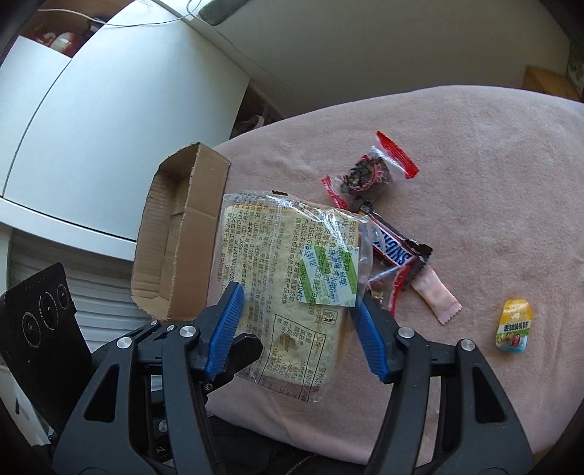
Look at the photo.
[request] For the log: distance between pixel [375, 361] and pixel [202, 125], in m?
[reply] 0.611 m.
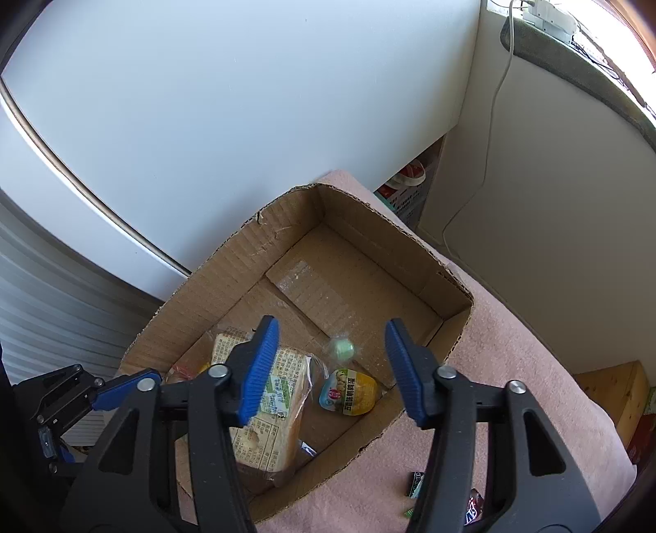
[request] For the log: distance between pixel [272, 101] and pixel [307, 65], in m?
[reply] 0.047 m.
